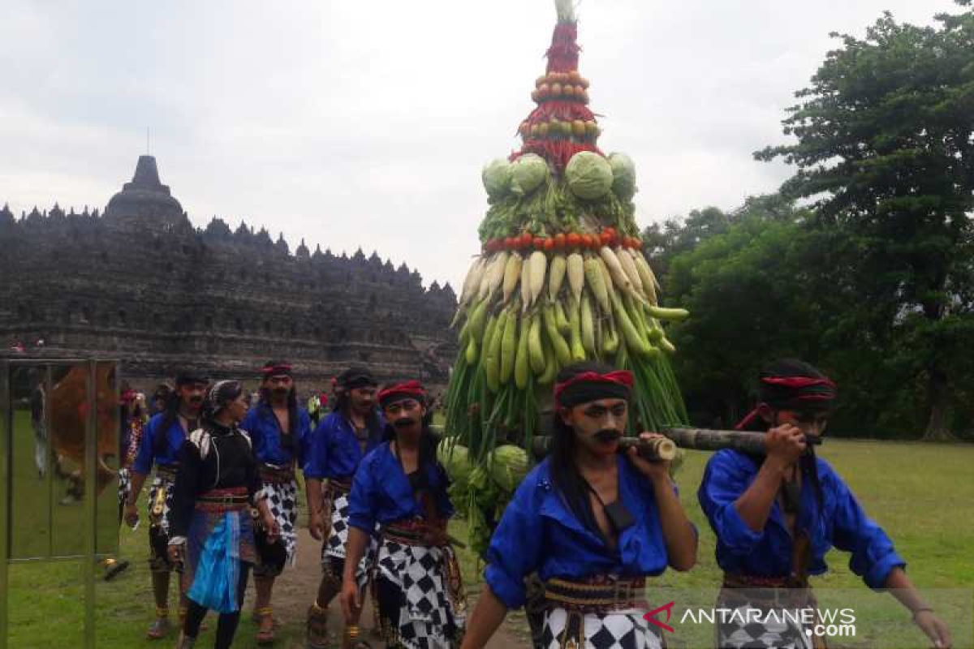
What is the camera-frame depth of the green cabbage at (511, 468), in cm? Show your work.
Edges: (509, 444), (509, 492)
True size parallel to the image plane ≈ 21.2 cm
Size in the image = 492 - 444 = 48 px
Focal length ≈ 860 px
Depth = focal length * true size / size in the image = 860 * 21.2 / 48 = 379.8 cm
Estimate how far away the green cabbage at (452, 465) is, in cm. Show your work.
Edges: (446, 438), (459, 486)
True size parallel to the image plane ≈ 23.0 cm
Size in the image = sqrt((459 - 446)^2 + (486 - 438)^2) = 50 px
Depth = focal length * true size / size in the image = 860 * 23.0 / 50 = 395.6 cm
